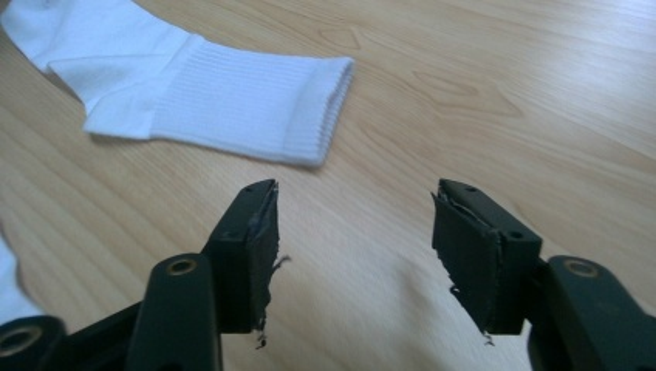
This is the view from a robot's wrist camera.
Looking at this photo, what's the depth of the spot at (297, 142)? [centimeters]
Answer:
17.0 cm
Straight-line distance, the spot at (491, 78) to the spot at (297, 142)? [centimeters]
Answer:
11.3 cm
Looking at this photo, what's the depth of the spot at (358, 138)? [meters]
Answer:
0.176 m
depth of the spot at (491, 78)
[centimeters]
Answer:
18.5 cm
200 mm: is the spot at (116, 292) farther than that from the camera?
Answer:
no
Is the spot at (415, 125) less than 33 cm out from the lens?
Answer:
yes
